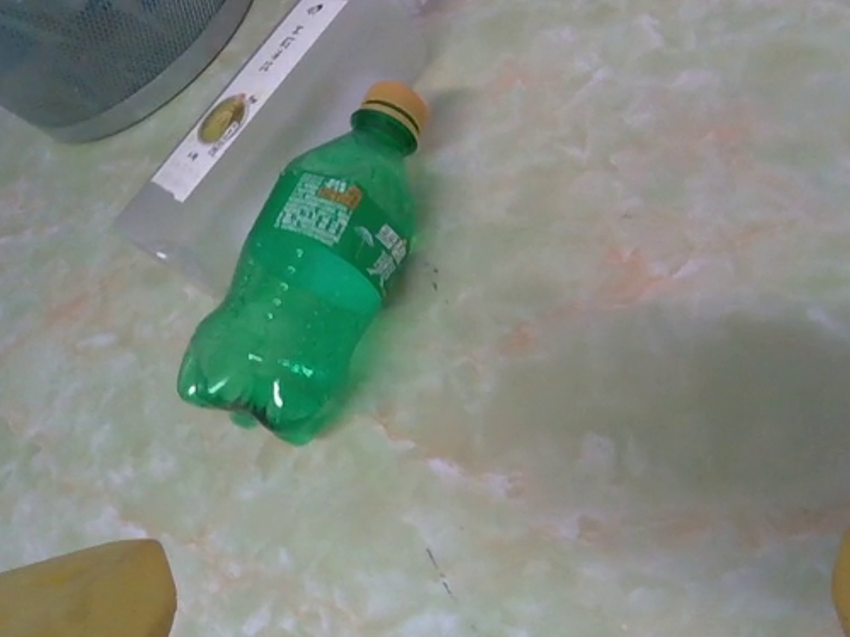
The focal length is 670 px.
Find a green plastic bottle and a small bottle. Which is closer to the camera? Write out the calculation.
Green plastic bottle: pixel (331, 237), depth ~ 25.3 cm
Small bottle: pixel (350, 36), depth ~ 31.4 cm
Comparison: 25.3 < 31.4
Closer: green plastic bottle
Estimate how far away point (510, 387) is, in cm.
25.5
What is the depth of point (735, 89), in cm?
27.7
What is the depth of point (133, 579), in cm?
8.6
